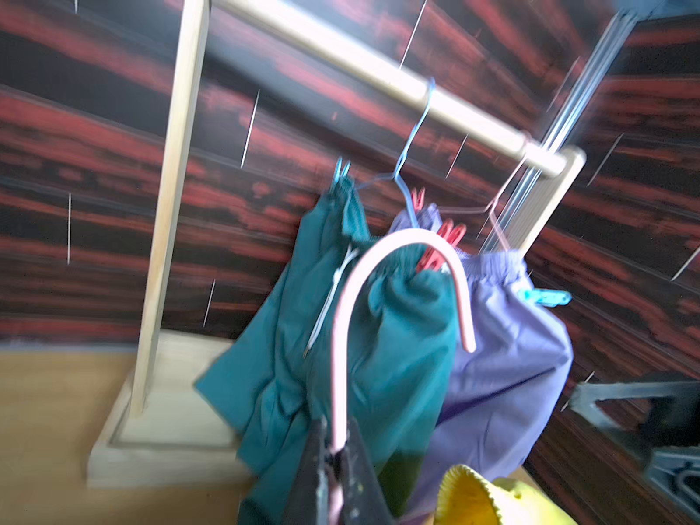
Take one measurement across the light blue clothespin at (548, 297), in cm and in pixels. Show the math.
Actual size ≈ 5.9 cm
Edges: (520, 295), (570, 300)
Size in the image = √((570 - 520)² + (300 - 295)²) = 50 px
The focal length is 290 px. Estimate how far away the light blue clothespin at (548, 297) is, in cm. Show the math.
Depth = focal length × actual size / size in the image = 290 × 5.9 / 50 = 34.2 cm
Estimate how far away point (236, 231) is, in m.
0.557
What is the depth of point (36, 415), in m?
0.416
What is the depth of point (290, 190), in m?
0.558
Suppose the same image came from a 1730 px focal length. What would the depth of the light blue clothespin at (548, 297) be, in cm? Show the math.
Depth = focal length × actual size / size in the image = 1730 × 5.9 / 50 = 204.1 cm
